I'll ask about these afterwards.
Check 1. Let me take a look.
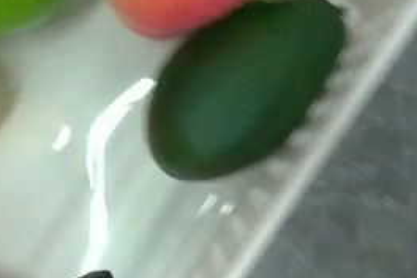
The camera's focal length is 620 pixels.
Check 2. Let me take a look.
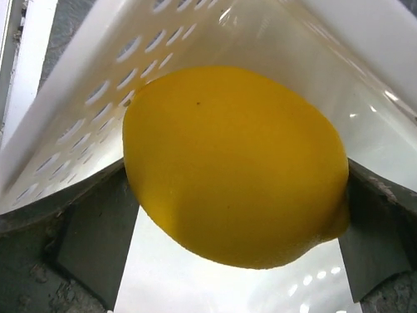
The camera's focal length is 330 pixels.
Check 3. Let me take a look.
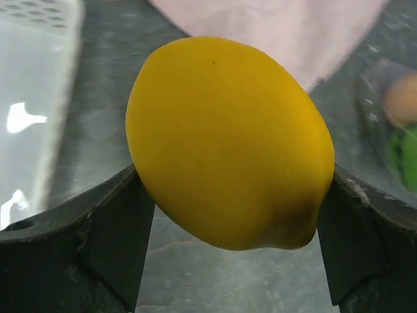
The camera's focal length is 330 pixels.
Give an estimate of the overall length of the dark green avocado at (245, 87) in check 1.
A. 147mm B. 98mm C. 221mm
B

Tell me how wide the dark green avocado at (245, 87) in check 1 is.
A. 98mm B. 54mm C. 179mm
B

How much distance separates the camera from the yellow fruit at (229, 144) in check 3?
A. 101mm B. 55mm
A

